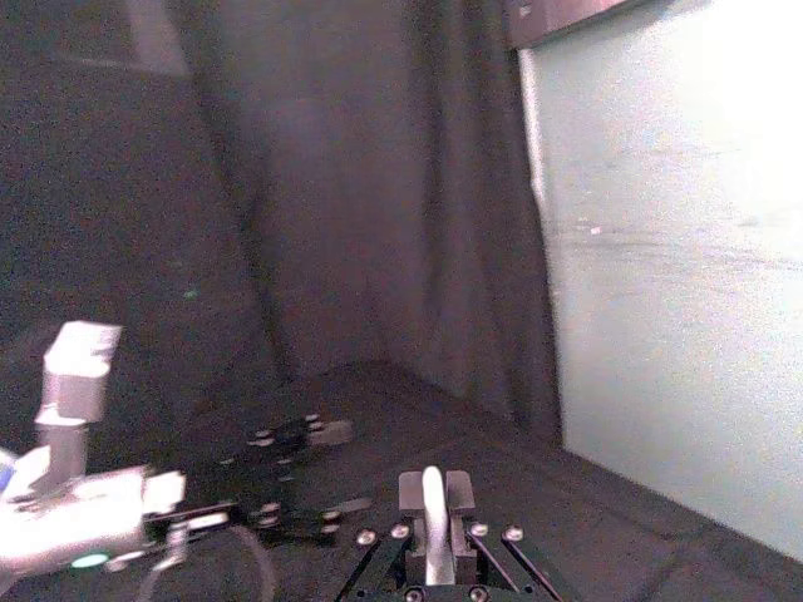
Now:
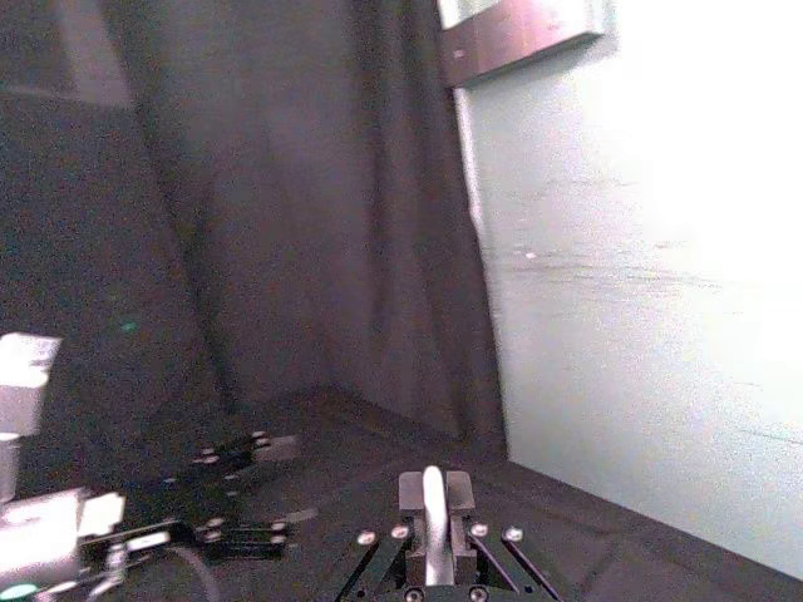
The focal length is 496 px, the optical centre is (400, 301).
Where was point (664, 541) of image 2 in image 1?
[736, 551]
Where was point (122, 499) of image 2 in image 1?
[183, 478]
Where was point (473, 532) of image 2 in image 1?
on the gripper
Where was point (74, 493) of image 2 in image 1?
[139, 470]
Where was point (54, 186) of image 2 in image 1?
[118, 159]
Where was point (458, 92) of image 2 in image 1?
[523, 53]
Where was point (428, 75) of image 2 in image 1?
[491, 36]
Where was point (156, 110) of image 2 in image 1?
[213, 81]
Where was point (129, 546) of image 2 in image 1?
[190, 525]
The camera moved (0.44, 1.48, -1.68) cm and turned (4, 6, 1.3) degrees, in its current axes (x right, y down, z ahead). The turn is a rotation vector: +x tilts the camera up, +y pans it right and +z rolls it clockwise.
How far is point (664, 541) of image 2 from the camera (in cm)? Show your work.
Same point in image 1: (736, 551)
Lens distortion: small
With the camera's turn undone = (736, 551) rotated by (-4, -6, -1.3) degrees = (681, 571)
Shift in y = 571 - 541 = 30 px
Pixels from centre = 571 - 301 = 270 px
Depth = (focal length × move down - pixels from centre × move ahead) / shift = (496 × 1.48 - 270 × (-1.68)) / 30 = (734.08 - (-453.6)) / 30 = 1187.68 / 30 = 39.6 cm
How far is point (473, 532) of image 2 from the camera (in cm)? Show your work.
Same point in image 1: it moves with the camera, so can't triangulate
Depth by eye ≈ 13.6 cm
